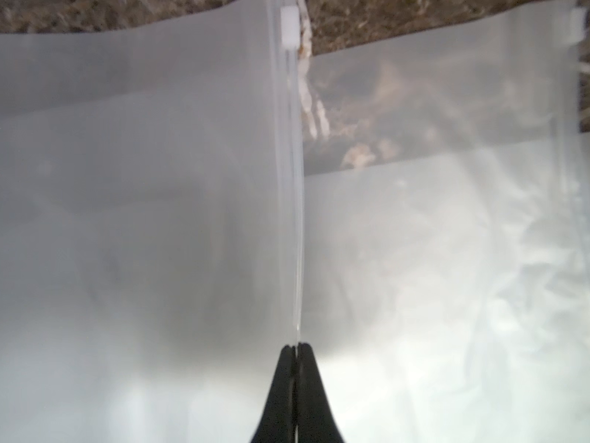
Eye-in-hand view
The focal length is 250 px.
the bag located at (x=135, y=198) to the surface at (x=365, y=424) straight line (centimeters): 14.8
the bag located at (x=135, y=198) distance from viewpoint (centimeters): 11.4
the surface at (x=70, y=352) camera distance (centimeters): 11.7
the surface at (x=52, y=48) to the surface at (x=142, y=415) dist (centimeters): 16.7
